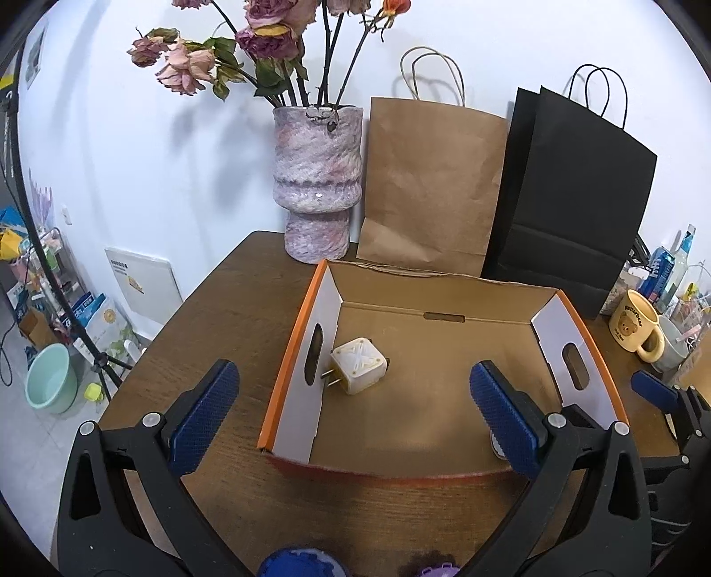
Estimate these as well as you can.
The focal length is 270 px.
From where the picture was taken, the surface at (366, 226) is about 43.4 centimeters away.
From the camera's viewpoint, the closer of the surface at (403, 438) and the surface at (346, 86) is the surface at (403, 438).
Out of the surface at (302, 197) and the surface at (445, 264), the one further from the camera is the surface at (445, 264).
The surface at (136, 167) is farther from the camera than the surface at (359, 168) by 13.4 centimeters.
The distance of the surface at (403, 438) from the surface at (346, 86) is about 47.2 centimeters.
